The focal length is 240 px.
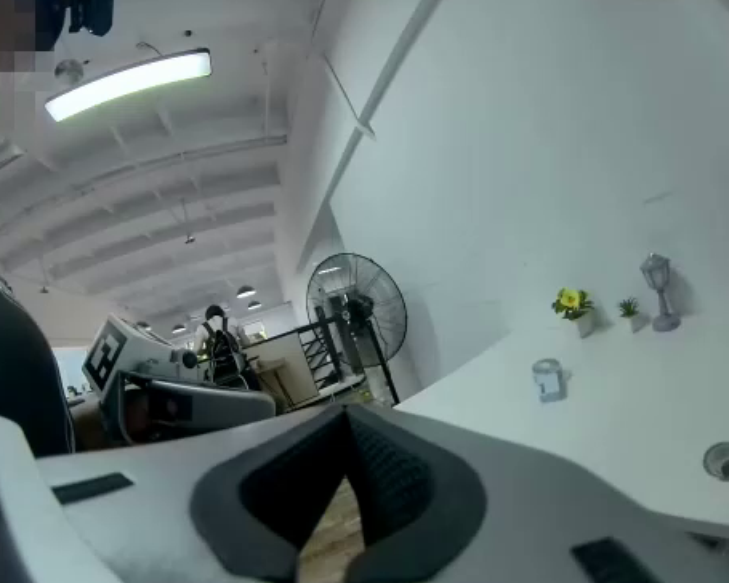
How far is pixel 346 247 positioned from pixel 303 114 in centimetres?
138.5

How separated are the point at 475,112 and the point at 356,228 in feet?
4.111

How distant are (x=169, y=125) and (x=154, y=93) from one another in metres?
0.415

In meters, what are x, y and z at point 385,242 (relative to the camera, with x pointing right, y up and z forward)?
(0.139, 0.320, 1.564)

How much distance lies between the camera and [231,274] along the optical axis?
15.266ft

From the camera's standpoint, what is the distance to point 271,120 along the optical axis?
2.346 m

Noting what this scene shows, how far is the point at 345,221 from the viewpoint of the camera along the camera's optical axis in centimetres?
202.0

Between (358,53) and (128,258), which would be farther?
(128,258)

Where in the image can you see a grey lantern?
[657,289]

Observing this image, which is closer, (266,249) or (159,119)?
(159,119)

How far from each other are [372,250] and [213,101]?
2.322 metres

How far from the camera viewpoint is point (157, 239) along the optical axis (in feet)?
11.003

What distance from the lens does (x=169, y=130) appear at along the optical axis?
1.797 m

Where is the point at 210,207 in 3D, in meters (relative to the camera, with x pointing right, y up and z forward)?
(-2.565, 1.392, 3.455)

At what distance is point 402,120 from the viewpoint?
104.0 cm

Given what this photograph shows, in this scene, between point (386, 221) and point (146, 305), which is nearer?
point (386, 221)

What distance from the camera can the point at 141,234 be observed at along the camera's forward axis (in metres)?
3.146

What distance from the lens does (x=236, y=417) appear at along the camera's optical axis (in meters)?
0.151
